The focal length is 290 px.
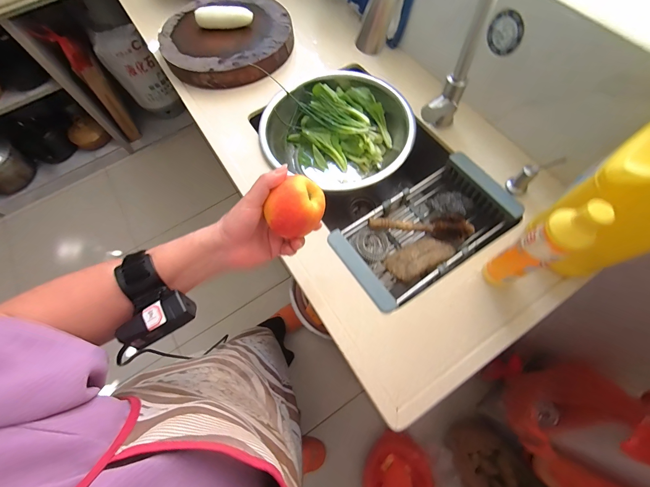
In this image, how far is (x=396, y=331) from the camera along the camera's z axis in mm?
514

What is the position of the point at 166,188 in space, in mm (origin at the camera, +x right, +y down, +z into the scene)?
(-1041, -363, 1878)

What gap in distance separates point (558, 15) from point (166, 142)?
75.11 inches

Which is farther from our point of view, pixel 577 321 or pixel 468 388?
pixel 468 388

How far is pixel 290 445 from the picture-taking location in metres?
0.506

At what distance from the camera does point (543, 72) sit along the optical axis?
0.581m

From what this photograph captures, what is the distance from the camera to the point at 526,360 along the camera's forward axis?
3.016ft

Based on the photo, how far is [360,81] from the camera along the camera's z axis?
30.28 inches

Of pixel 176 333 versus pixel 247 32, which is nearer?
pixel 247 32

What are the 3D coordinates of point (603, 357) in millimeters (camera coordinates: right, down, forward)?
(700, 285, 717)

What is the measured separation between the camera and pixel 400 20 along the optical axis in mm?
732

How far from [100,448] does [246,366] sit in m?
0.400

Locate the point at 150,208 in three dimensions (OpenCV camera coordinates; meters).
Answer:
(-1.158, -0.229, 1.892)

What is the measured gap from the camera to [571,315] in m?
0.844

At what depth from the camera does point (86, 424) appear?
17.4cm

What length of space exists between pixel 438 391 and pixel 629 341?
1.875ft

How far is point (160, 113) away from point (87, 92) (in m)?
0.366

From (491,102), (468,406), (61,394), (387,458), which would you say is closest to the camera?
(61,394)

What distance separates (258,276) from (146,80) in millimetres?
1254

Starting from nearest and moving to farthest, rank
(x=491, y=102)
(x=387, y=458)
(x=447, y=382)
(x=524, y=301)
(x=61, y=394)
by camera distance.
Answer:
(x=61, y=394)
(x=447, y=382)
(x=524, y=301)
(x=491, y=102)
(x=387, y=458)

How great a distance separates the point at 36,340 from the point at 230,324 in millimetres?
1151

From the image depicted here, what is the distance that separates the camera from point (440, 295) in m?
0.537

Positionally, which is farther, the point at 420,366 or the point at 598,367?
the point at 598,367
